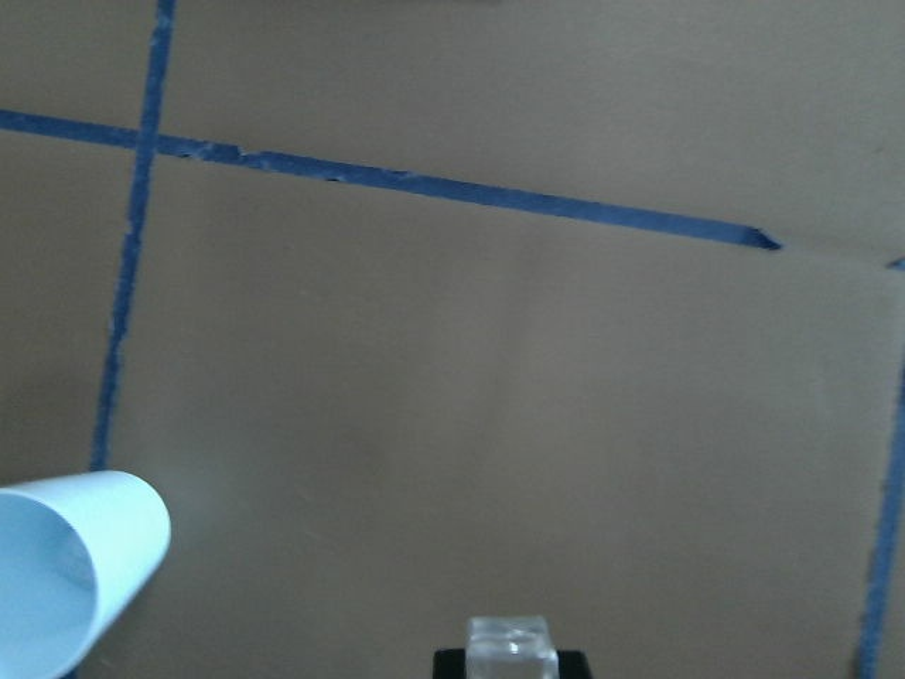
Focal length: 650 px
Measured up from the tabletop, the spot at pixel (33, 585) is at 3 cm.
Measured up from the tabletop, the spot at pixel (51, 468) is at 0 cm.
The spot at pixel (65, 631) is 5 cm above the tabletop.
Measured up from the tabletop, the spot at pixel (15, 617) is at 5 cm.
